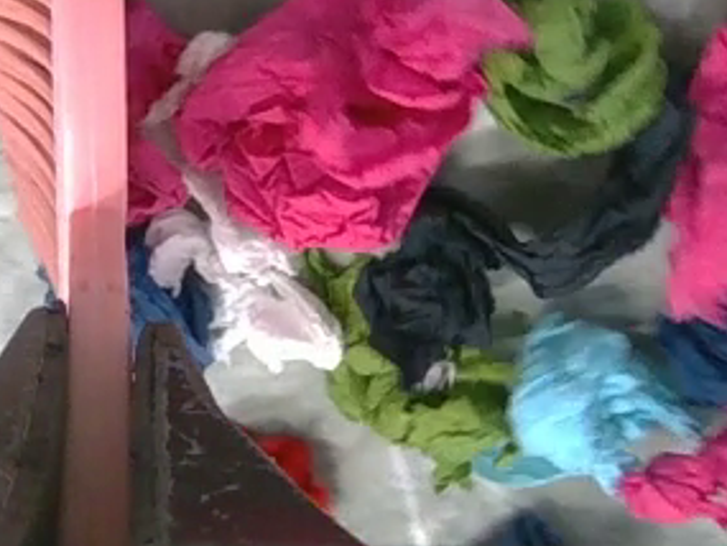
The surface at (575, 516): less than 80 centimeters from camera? yes
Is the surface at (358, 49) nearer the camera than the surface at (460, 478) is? yes
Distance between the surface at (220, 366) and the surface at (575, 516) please 10.8 centimeters
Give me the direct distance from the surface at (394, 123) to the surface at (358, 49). 1.6 centimeters
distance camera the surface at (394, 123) 21.4 centimeters
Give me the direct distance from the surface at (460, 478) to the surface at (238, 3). 14.8 centimeters
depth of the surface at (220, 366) 30.7 centimeters
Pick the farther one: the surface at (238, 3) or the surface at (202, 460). the surface at (238, 3)
